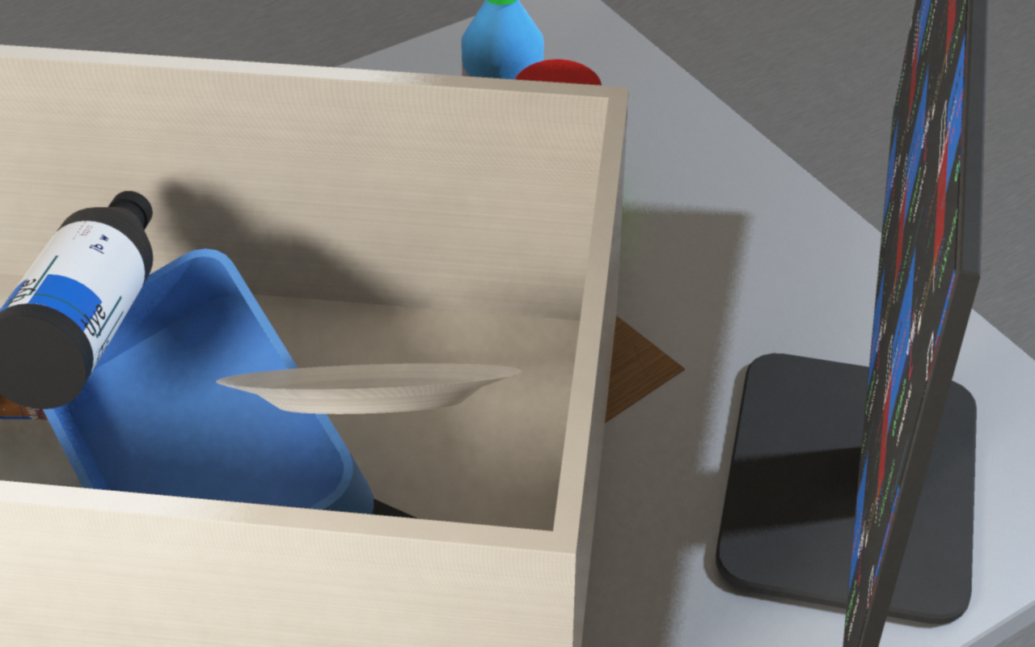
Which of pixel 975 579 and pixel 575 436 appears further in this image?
pixel 975 579

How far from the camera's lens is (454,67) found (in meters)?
1.492

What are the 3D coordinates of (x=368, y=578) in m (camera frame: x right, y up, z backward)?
(-0.080, -0.137, -0.862)

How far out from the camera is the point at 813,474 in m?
1.132

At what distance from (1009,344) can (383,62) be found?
625 millimetres

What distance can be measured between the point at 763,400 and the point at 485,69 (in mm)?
346

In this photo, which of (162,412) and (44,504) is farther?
(162,412)

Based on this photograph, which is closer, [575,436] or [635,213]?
[575,436]

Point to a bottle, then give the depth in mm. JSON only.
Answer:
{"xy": [73, 302], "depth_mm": 983}

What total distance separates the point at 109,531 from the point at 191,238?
0.420 meters

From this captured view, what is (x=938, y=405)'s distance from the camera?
66.0 cm

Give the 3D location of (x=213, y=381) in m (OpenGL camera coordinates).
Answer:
(-0.214, -0.041, -1.133)

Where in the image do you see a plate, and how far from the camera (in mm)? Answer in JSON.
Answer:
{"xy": [369, 379], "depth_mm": 1053}

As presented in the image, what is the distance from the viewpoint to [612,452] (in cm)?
116.0

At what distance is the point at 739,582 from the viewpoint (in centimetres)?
106.9

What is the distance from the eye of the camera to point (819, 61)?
8.841 feet

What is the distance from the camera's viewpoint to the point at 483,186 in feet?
3.827

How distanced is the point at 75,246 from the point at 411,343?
0.969 ft

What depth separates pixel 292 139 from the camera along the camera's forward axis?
3.794 ft
